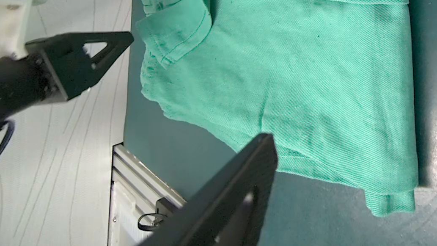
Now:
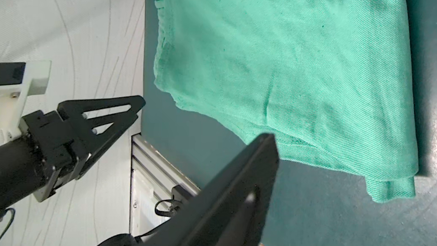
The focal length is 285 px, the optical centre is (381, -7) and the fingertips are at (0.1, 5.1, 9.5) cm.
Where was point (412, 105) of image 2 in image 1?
[413, 117]
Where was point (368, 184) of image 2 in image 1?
[368, 197]
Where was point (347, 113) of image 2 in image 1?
[346, 125]
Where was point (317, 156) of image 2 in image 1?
[314, 168]
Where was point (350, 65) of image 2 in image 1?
[350, 76]
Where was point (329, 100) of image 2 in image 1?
[326, 112]
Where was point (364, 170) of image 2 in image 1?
[364, 183]
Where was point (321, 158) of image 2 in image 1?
[319, 170]
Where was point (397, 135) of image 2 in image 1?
[399, 148]
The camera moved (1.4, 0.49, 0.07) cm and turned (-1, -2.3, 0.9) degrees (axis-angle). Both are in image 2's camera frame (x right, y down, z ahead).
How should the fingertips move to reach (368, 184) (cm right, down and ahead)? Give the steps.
Same point in image 1: (368, 197)
Lens distortion: small
Corrected for the turn = (368, 197) rotated by (1, 2.3, -0.9) degrees = (383, 189)
Disparity in x = 383 - 368 = 15 px
Pixels from centre = 383 - 381 = 2 px
Depth = (focal length * move right - pixels from centre * move ahead) / disparity = (285 * 1.4 - 2 * 0.07) / 15 = (399 - 0.14) / 15 = 398.86 / 15 = 26.6 cm
Right of the camera ~ -1.2 cm
Down from the camera ~ 16.7 cm
From the fingertips = (right, down, depth) - fingertips = (-1.2, 16.7, 26.6) - (0.1, 5.1, 9.5) = (-1.3, 11.6, 17.1) cm
Would the fingertips close on that exact spot? no
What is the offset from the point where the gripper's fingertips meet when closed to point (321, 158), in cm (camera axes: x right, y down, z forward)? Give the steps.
Same point in image 1: (319, 170)
Lens distortion: small
Corrected for the turn = (319, 170) rotated by (1, 2.3, -0.9) degrees = (334, 163)
Disparity in x = 334 - 321 = 13 px
Pixels from centre = 334 - 381 = -47 px
Depth = (focal length * move right - pixels from centre * move ahead) / disparity = (285 * 1.4 - (-47) * 0.07) / 13 = (399 - (-3.29)) / 13 = 402.29 / 13 = 30.9 cm
Right of the camera ~ -6.5 cm
Down from the camera ~ 16.7 cm
From the fingertips = (right, down, depth) - fingertips = (-6.5, 16.7, 30.9) - (0.1, 5.1, 9.5) = (-6.6, 11.6, 21.4) cm
Would the fingertips close on that exact spot? no
